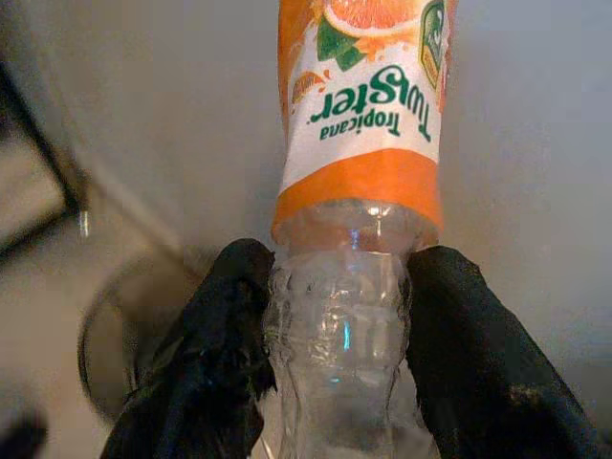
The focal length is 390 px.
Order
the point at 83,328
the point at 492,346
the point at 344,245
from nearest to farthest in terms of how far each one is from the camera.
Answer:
the point at 492,346 → the point at 344,245 → the point at 83,328

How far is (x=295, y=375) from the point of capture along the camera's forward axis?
0.08 m

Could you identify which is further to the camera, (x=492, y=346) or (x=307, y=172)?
(x=307, y=172)

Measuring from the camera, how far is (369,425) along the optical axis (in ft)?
0.26

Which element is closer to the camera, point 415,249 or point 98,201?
point 415,249

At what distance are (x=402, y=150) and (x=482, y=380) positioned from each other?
48mm

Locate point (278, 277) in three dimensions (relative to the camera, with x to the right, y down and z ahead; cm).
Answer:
(-0.7, 1.1, 8.6)

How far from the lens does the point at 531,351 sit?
0.201 feet

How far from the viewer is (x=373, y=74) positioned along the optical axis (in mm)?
89

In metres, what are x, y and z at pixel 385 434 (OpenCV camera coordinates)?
(0.015, 0.042, 0.078)

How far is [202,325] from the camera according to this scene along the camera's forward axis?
0.219 feet

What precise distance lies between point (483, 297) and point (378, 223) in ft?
0.08

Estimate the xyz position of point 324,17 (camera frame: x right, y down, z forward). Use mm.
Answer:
(4, -53, 97)

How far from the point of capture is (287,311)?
8.2 cm

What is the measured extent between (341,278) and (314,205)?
1.7 cm

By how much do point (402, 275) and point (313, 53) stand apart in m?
0.06

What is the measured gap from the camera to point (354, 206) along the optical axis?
8.1cm

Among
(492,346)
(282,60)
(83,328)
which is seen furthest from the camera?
(83,328)

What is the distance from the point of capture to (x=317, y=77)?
0.09m

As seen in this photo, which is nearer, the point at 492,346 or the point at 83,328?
the point at 492,346

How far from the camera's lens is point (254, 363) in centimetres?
7.3
